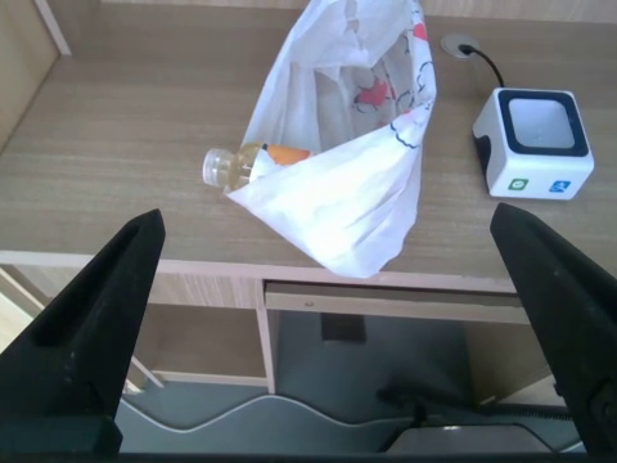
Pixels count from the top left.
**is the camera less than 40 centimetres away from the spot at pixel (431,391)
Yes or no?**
No.

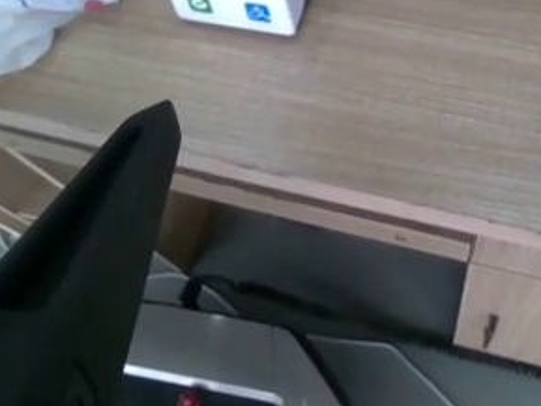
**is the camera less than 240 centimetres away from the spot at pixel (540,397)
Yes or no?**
Yes.

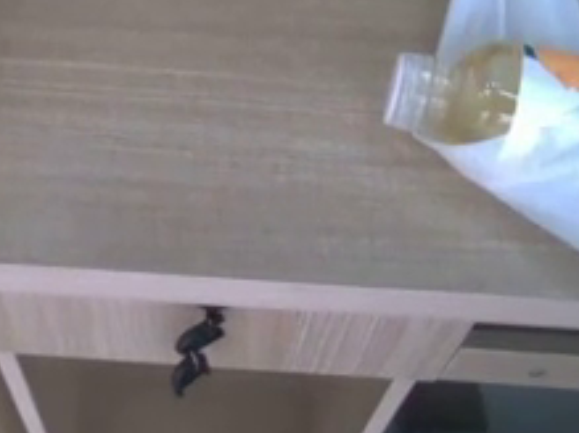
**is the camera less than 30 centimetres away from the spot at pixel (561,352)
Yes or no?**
No.

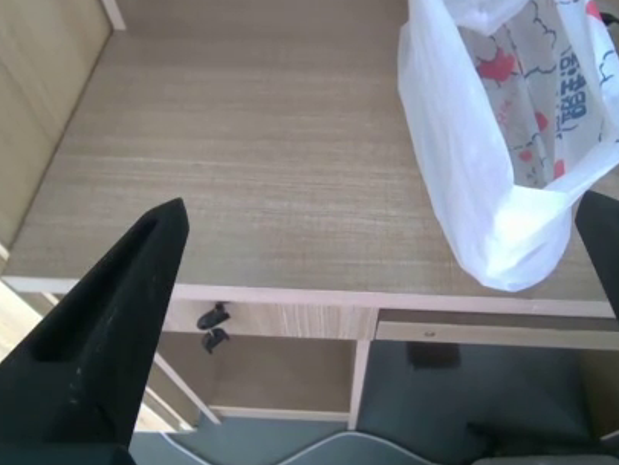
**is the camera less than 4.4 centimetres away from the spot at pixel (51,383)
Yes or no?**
No.

